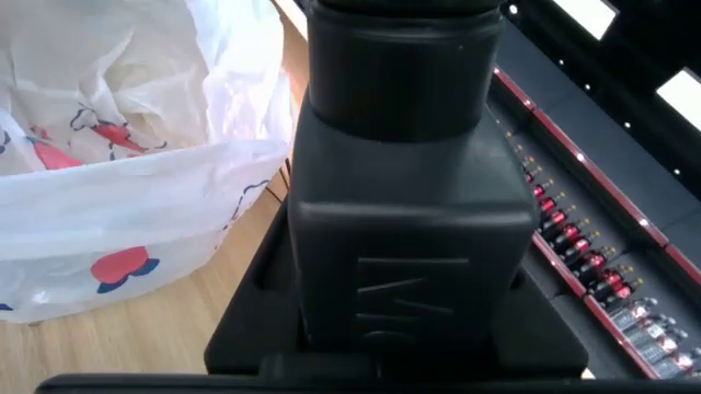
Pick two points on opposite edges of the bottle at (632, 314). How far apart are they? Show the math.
Real size ≈ 23.8 cm
Edge pixels: (614, 324), (656, 302)
Apparent size = √((656 - 614)² + (324 - 302)²) = 47 px
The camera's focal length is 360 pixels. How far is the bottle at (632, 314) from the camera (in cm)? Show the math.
Depth = focal length · real size / apparent size = 360 · 23.8 / 47 = 182.3 cm
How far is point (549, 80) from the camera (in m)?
2.376
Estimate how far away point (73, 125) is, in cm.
23.1
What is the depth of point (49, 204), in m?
0.115
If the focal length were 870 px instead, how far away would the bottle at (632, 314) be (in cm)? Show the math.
Depth = focal length · real size / apparent size = 870 · 23.8 / 47 = 440.6 cm
